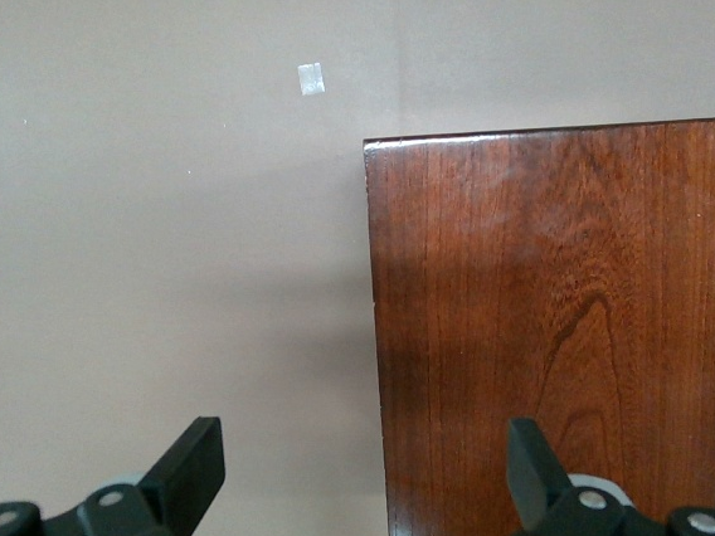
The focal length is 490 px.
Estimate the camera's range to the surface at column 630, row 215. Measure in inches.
12.7 in.
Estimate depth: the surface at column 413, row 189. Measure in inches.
12.7 in.
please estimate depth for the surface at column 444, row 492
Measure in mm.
372 mm.
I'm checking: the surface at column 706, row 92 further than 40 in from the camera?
No.
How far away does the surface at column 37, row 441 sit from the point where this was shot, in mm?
618 mm.
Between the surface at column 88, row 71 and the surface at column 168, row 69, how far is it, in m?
0.085 m.
